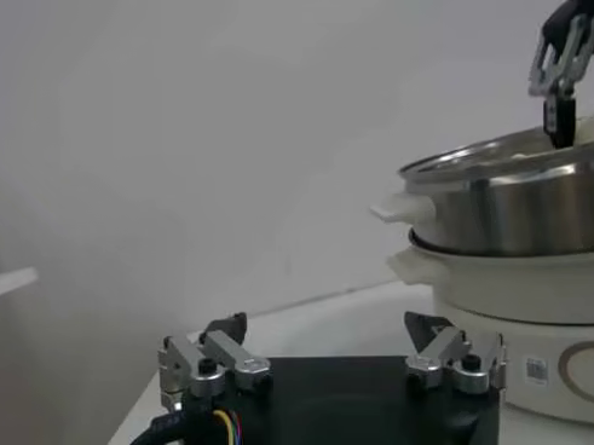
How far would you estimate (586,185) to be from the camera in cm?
24.9

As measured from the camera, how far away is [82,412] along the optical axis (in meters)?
0.778

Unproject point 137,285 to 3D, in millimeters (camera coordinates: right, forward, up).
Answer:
(-292, 730, -116)

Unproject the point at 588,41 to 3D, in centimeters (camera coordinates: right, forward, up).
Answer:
(20.9, 27.8, 13.0)

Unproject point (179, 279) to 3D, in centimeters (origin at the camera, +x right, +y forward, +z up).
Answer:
(-21.4, 73.0, -10.5)

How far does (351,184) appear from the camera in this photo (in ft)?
2.305

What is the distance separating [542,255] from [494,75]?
20.10 inches

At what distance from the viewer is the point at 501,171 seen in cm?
27.6

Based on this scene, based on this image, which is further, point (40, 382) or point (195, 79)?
point (40, 382)

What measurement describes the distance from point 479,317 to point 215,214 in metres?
0.491

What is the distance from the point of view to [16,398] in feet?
2.523

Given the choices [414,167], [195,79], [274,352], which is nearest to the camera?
[414,167]

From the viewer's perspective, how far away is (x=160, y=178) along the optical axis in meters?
0.693

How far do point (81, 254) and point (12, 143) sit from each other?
21.6cm

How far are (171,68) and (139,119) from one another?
0.099 m

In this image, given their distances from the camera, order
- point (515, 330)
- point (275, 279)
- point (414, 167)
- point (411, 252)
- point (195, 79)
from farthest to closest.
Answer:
1. point (275, 279)
2. point (195, 79)
3. point (414, 167)
4. point (411, 252)
5. point (515, 330)

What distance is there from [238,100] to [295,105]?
0.096 m

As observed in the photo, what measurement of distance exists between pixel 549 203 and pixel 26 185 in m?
0.768

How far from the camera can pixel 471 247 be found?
1.017 ft

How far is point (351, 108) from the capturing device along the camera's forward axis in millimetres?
678

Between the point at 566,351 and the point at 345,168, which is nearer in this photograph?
the point at 566,351

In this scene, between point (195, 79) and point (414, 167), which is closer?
point (414, 167)

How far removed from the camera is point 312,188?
703mm
